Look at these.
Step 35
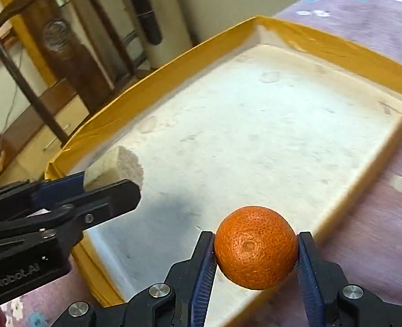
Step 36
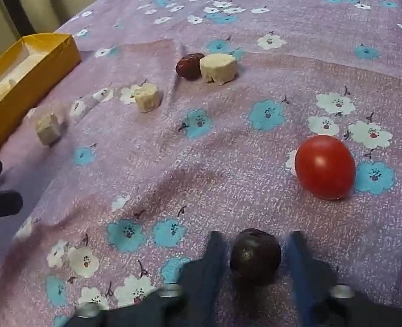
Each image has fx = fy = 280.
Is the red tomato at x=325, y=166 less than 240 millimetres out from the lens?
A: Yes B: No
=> A
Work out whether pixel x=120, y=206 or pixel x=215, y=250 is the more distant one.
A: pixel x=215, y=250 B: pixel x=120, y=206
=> B
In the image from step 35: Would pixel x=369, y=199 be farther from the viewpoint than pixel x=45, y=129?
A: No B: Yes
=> A
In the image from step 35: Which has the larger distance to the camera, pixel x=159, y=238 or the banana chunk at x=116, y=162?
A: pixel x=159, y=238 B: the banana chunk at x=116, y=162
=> A
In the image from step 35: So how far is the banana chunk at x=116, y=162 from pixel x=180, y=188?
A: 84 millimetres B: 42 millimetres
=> A
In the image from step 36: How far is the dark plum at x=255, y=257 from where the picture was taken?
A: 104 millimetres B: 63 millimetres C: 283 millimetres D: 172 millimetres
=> A
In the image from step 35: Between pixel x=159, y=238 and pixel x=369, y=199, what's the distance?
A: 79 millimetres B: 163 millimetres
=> B
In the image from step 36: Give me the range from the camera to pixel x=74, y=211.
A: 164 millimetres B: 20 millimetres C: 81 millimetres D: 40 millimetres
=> A
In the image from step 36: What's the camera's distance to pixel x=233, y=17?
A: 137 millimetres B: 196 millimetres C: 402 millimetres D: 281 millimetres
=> D
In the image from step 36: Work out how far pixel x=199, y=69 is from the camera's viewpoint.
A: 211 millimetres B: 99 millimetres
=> A
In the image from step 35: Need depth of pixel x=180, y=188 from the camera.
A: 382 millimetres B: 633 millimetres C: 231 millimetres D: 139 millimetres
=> C
